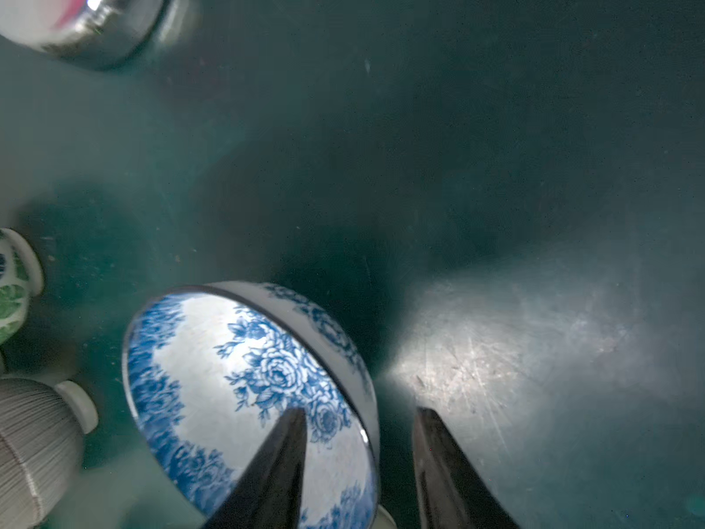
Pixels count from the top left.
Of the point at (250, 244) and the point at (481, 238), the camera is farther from the point at (250, 244).
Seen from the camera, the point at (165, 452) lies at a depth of 5.5 in.
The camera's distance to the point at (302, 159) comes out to 5.5 in.
